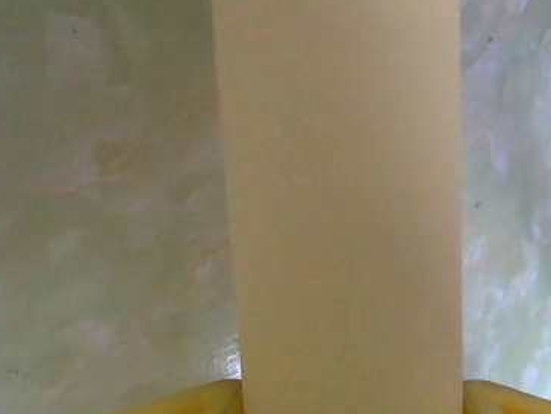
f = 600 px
I'm wondering how far the paper @ x=338, y=172 is from pixel x=545, y=111. Answer in cm.
Answer:
approx. 26.5cm
camera to pixel x=153, y=11 distance pls
Answer in cm.
Answer:
approx. 14.3cm
is the paper @ x=338, y=172 further away than 3.6cm from cam
Return a boolean.
Answer:
true
From the camera, how far is pixel x=252, y=325 in cm?
Answer:
approx. 7.5cm
